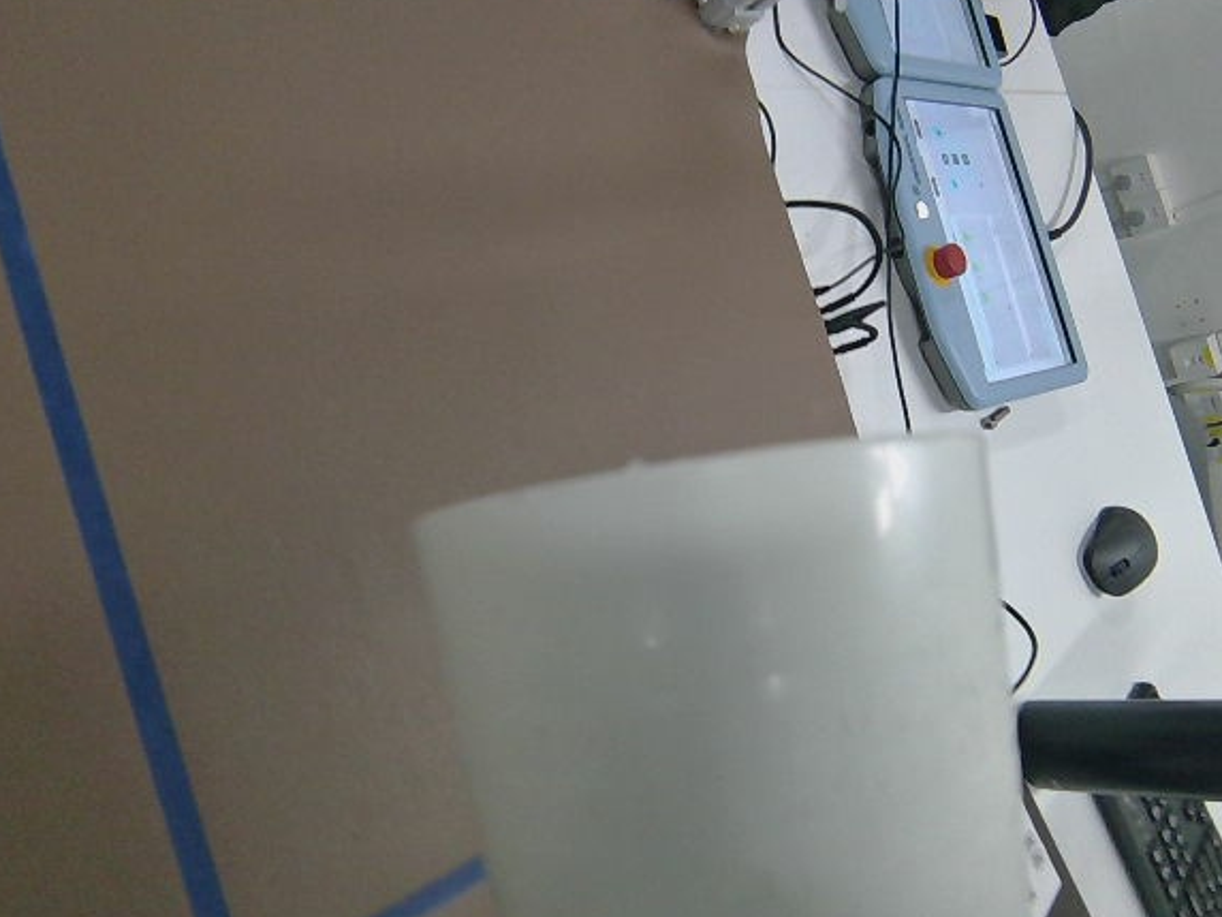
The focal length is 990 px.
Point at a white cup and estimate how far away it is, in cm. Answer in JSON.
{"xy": [622, 620], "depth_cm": 13.2}
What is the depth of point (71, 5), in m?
0.358
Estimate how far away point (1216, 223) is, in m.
2.184
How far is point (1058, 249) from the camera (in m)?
1.037
